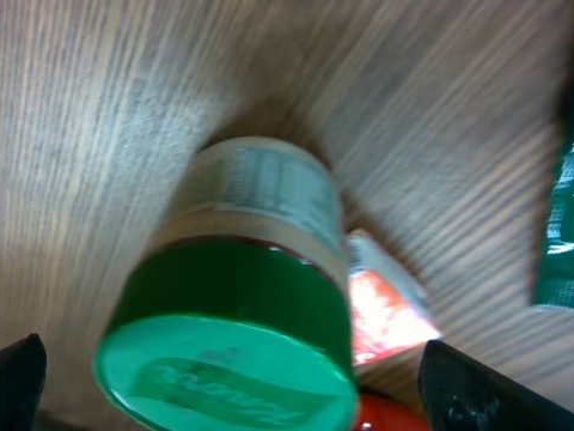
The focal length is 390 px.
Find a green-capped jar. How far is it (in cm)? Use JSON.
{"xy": [224, 358], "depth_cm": 8.8}
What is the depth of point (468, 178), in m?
0.14
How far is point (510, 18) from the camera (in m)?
0.11
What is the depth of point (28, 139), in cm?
16.3
